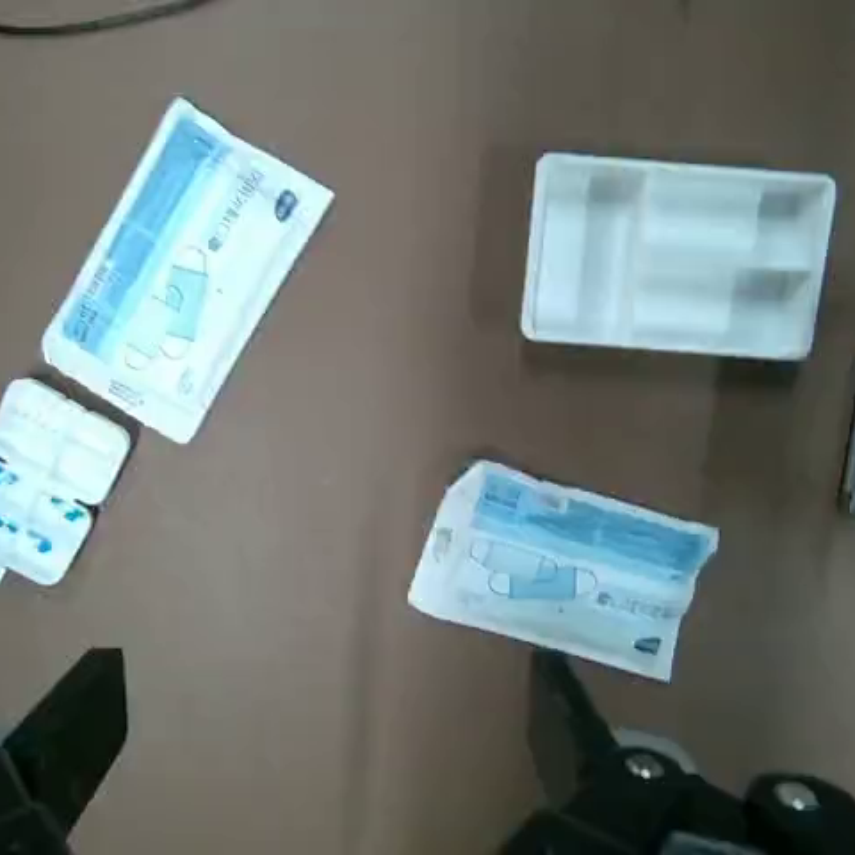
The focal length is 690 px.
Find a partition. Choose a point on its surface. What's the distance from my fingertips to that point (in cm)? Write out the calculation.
Where the fingertips would meet: at (331, 661), depth ≈ 15.6 cm
Partition: at (675, 255), depth ≈ 57.5 cm
Forward = object depth - fingertip depth = 57.5 - 15.6 = 41.9 cm
Right of the fingertips ≈ 26.5 cm
Down from the fingertips ≈ -20.3 cm
Straight-line distance = √(forward² + right² + down²) = √(41.9² + 26.5² + (-20.3)²) = 53.6 cm
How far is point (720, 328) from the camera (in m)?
0.583
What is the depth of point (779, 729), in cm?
63.0
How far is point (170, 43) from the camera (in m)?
0.555
